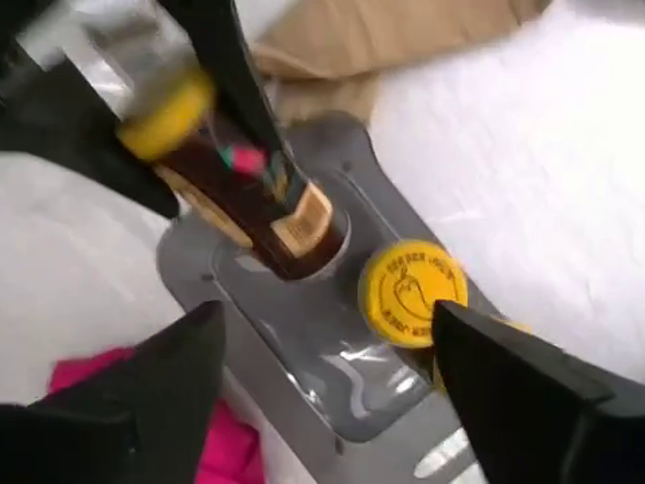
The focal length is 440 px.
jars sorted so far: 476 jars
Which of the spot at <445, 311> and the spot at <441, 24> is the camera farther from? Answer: the spot at <441, 24>
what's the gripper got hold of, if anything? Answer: it looks like black fingers at the top left are holding a dark jar with a yellow lid.
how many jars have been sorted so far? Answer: 476 jars
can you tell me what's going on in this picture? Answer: a robot gripper is at work over a container on a pale surface, with a couple of yellow-lidded jars and some bits of cloth around.
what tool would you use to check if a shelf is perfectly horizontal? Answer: a spirit level
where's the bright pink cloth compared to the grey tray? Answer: next to it, on the lower left
